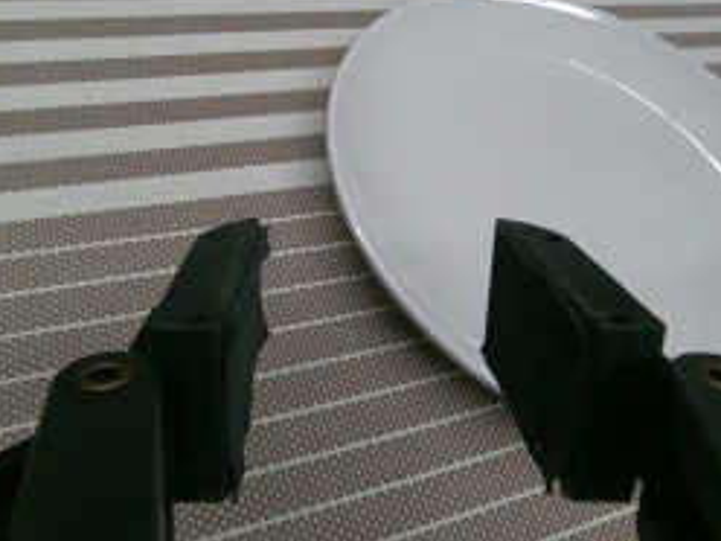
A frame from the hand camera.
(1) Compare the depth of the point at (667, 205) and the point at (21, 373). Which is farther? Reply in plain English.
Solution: For the point at (667, 205) versus the point at (21, 373), the deeper object is the point at (667, 205).
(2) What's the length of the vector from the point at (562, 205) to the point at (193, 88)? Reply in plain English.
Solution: The point at (562, 205) and the point at (193, 88) sit about 14.6 cm from each other.
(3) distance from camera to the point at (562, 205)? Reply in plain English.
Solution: The camera sees the point at (562, 205) at a depth of 24.3 cm.
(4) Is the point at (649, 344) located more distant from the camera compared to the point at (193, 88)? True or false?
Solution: false
